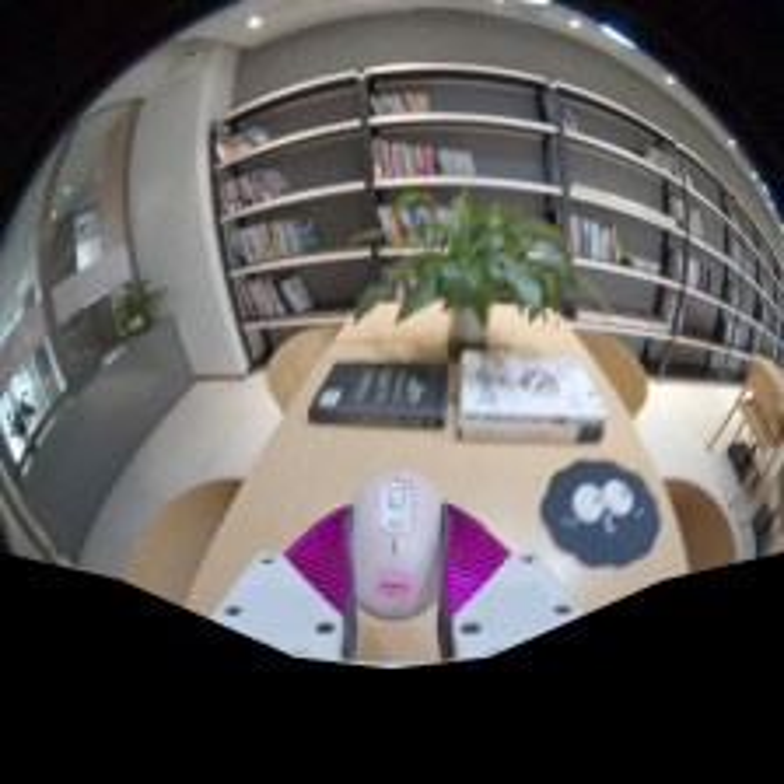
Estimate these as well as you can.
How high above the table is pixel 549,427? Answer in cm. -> 3.0
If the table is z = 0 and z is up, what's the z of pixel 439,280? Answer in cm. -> 21.4
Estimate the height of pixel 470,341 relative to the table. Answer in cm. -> 5.9
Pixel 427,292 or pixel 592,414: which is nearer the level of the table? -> pixel 592,414
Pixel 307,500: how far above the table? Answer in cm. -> 0.0
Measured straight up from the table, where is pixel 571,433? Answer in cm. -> 1.8
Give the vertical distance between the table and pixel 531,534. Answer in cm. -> 0.0
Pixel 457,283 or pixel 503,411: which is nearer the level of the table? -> pixel 503,411
